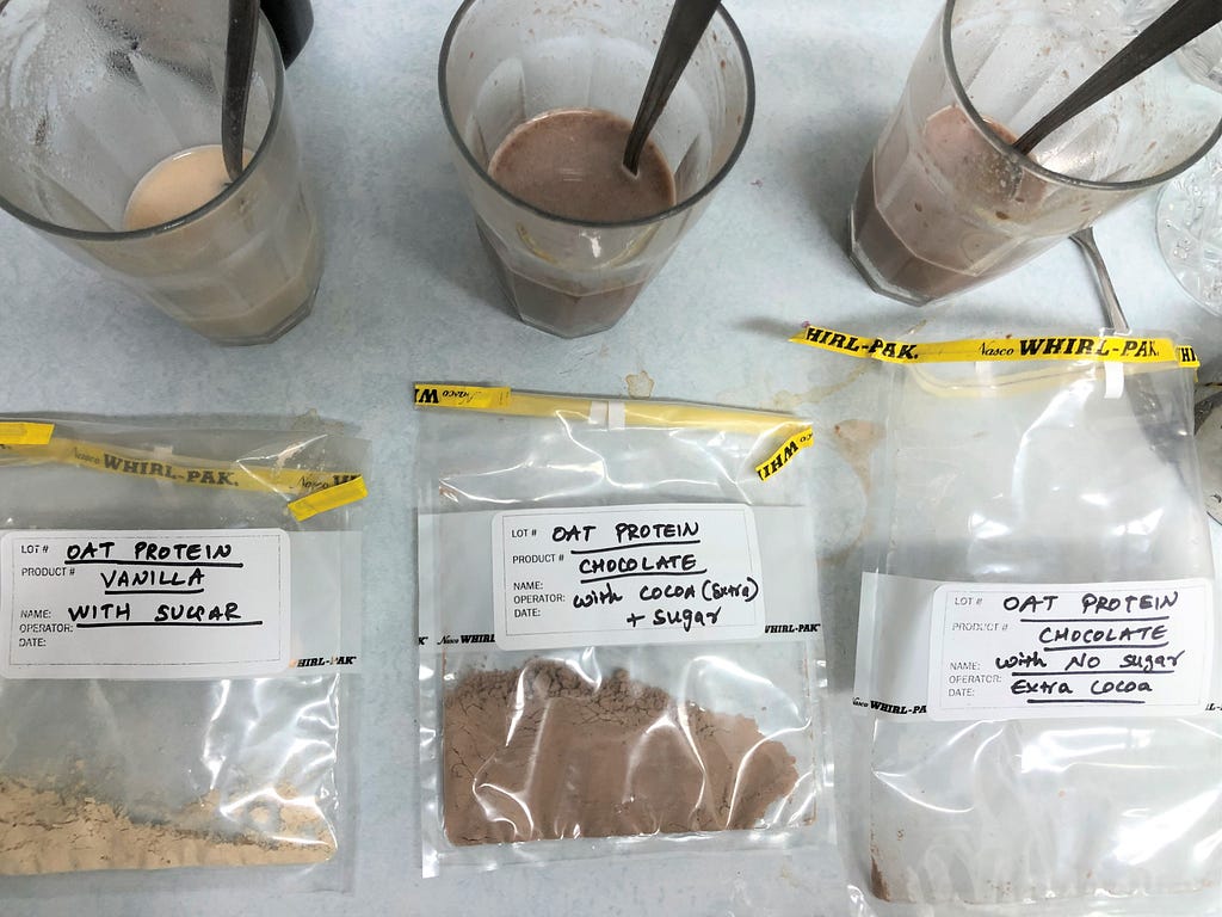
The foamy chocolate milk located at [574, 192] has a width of five centimetres.
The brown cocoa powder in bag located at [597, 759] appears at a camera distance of twenty-nine centimetres.
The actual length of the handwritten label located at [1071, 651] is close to eight centimetres.
